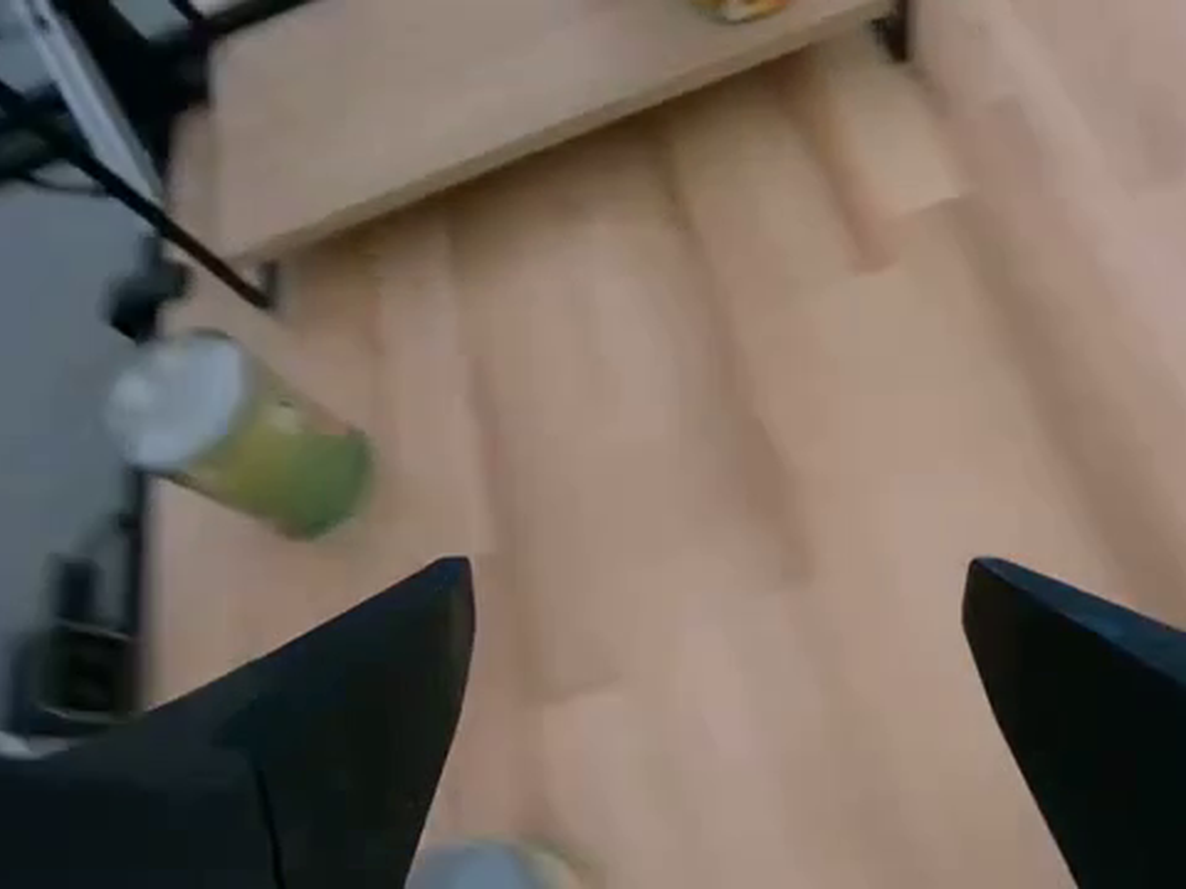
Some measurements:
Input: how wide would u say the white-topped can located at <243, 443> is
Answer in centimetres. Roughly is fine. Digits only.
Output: 6
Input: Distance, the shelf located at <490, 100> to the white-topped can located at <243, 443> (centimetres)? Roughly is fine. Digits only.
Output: 23
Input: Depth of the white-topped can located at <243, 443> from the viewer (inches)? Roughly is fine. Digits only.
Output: 13
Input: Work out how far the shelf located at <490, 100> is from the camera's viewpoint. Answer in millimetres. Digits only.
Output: 446
